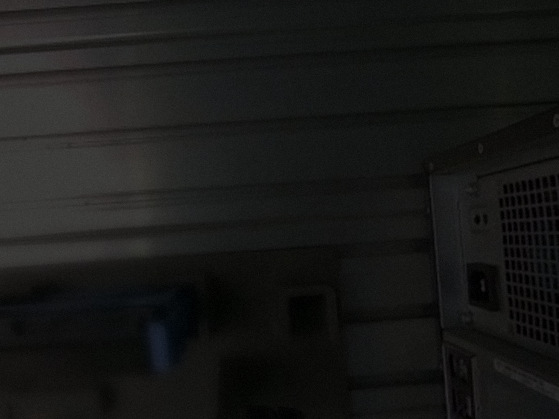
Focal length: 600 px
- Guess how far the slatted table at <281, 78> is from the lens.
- 37.2 cm
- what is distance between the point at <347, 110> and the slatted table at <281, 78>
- 4.5 cm
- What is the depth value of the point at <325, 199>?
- 37.0 cm
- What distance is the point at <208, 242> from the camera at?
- 36.4 cm
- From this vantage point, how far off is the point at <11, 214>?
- 35.5 cm
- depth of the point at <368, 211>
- 37.2 cm
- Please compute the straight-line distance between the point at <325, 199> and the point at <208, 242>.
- 7.6 cm
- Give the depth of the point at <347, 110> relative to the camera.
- 37.4 cm
